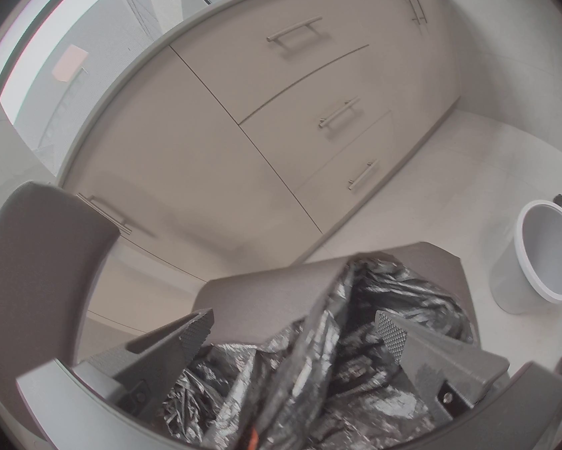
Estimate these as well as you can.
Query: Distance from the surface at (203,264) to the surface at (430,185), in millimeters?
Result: 895 mm
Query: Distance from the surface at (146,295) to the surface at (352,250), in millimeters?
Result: 729 mm
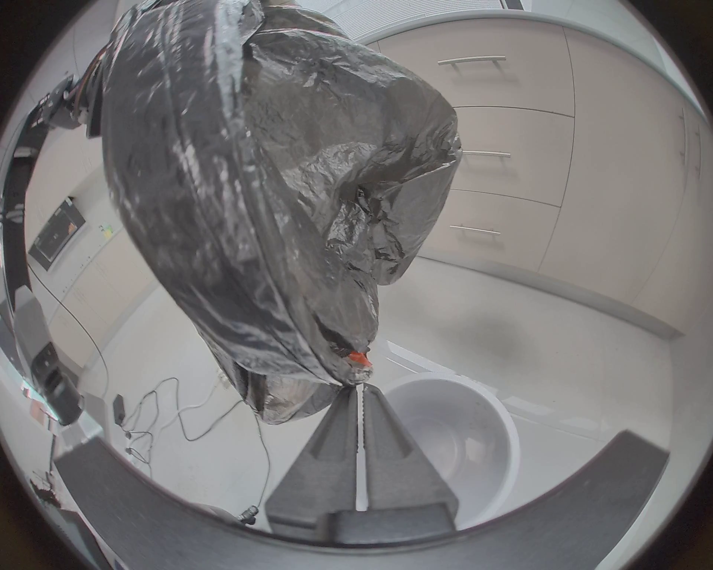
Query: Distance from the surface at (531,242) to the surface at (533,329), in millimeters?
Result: 262 mm
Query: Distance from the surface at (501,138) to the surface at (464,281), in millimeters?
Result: 483 mm
